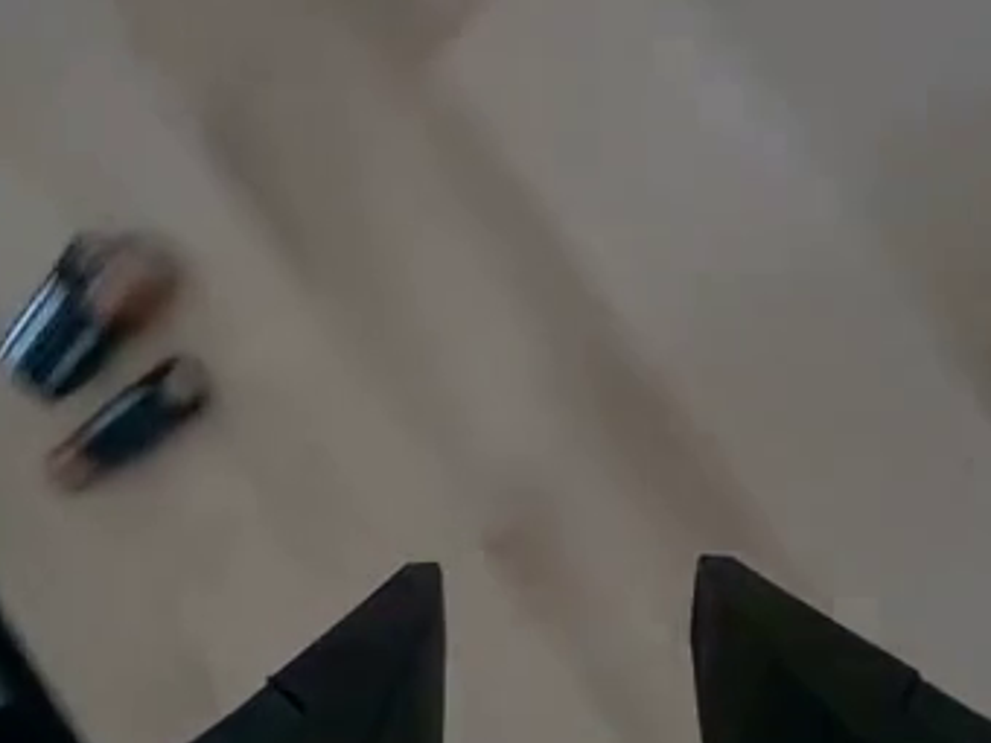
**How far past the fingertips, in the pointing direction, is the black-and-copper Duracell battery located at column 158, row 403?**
10.6 centimetres

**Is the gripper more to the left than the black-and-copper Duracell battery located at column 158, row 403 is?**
no

